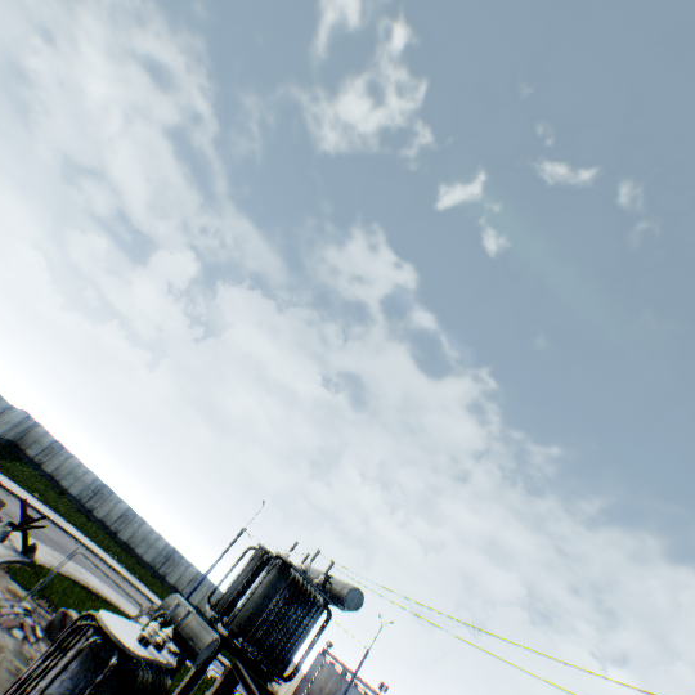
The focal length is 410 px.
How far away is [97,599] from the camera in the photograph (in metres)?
23.3

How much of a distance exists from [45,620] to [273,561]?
9011mm

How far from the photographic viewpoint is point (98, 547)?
3570cm

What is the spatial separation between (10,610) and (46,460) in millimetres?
38065

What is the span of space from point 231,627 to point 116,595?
1879 cm

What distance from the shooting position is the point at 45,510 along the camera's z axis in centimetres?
3184

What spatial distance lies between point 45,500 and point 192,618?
32965mm

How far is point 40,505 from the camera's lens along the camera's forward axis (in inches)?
1258

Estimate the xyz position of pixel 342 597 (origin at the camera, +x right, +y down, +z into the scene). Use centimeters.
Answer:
(-16, 906, 1485)

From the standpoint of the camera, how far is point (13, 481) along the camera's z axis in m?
31.4

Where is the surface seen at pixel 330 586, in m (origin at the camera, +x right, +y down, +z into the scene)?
(-0.68, 9.28, 15.96)

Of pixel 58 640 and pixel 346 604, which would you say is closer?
pixel 58 640

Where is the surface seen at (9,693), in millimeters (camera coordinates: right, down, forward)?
(-6418, 6566, 7904)

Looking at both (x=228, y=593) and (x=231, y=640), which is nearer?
(x=231, y=640)

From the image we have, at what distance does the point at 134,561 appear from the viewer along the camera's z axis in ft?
145

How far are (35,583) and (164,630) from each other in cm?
1249

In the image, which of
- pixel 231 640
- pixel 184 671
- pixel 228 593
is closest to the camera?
pixel 231 640

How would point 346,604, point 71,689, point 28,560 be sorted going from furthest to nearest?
point 28,560 → point 346,604 → point 71,689

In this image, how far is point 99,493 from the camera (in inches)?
1839

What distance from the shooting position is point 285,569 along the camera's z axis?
47.4 ft

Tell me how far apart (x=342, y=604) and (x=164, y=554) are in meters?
41.7

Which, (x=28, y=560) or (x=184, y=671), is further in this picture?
(x=184, y=671)

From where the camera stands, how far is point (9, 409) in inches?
1419
